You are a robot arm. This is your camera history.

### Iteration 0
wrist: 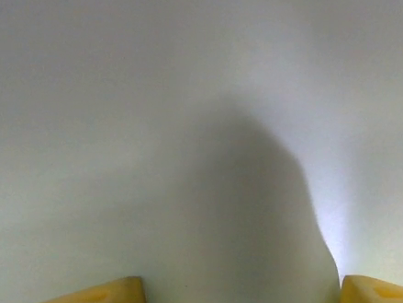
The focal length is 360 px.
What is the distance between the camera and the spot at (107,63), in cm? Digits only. 8.0
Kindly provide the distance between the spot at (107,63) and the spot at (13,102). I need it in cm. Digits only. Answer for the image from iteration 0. 2.3

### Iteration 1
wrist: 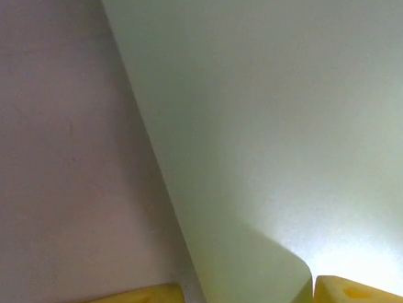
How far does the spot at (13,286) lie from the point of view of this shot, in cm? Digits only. 7.4
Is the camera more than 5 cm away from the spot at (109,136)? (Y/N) Y

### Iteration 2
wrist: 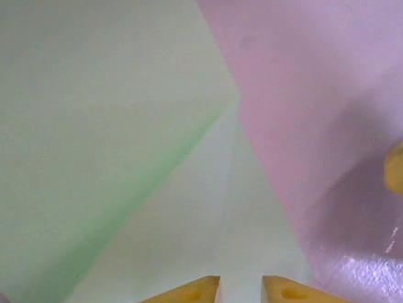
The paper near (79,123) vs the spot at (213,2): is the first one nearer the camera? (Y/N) Y

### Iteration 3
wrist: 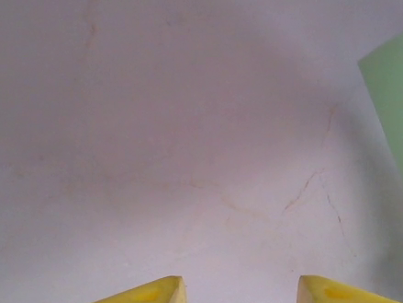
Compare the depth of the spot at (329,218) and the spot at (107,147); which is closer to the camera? spot at (107,147)
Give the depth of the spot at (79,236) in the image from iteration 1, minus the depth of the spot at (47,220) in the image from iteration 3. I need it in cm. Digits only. -9.4
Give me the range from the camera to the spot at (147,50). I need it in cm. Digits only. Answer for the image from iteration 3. 20.7
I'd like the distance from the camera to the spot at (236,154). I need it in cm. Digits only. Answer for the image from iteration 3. 21.5
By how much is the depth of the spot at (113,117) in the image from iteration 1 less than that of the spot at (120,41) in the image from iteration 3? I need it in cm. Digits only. 13.2
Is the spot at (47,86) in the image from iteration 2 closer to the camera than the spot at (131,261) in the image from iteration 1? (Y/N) N
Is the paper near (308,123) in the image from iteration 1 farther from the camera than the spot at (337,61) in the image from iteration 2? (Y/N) N
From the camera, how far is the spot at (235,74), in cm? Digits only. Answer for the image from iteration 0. 7.9
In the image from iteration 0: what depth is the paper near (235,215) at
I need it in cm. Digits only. 8.8
